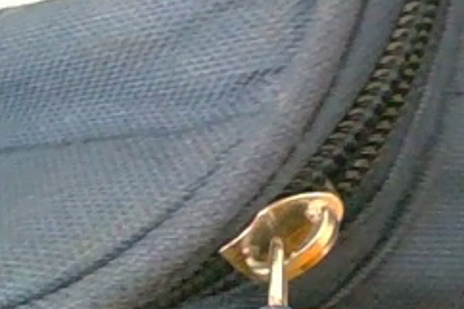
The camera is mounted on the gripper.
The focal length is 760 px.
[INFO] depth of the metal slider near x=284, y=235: 8.3 cm
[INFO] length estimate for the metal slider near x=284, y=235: 1.3 cm
